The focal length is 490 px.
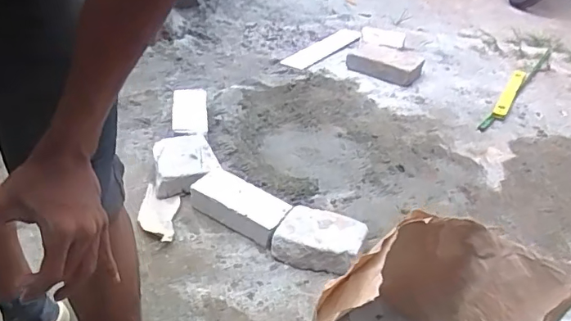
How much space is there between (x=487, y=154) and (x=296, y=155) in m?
0.657

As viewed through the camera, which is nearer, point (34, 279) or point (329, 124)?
point (34, 279)

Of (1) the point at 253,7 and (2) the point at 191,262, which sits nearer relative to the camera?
(2) the point at 191,262

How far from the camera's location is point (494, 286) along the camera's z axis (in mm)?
784

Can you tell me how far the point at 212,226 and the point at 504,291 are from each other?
721 mm

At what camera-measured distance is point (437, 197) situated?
1.416 meters

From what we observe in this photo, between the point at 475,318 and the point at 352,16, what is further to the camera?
the point at 352,16

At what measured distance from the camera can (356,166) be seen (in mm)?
1525

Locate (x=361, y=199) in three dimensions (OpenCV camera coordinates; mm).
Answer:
(220, 112, 1397)

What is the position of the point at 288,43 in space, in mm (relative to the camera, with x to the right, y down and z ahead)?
(13, -545, 2270)

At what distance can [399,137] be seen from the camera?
166.6 cm

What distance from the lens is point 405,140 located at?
166.3cm

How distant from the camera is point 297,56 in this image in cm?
226.7

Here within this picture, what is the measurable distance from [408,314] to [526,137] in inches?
44.42

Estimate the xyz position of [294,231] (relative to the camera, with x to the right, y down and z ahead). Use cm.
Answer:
(2.0, 16.5, 113.3)

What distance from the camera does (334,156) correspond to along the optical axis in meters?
1.542

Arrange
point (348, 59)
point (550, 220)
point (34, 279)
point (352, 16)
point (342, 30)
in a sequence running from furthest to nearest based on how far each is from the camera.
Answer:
point (352, 16) > point (342, 30) > point (348, 59) > point (550, 220) > point (34, 279)

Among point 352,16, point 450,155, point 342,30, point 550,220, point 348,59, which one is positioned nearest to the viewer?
point 550,220

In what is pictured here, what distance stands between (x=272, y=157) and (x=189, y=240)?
44.5 cm

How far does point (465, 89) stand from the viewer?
6.626 feet

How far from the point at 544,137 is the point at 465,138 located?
30.3cm

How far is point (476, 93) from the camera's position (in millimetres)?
1986

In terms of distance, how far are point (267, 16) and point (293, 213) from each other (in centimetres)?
162.3
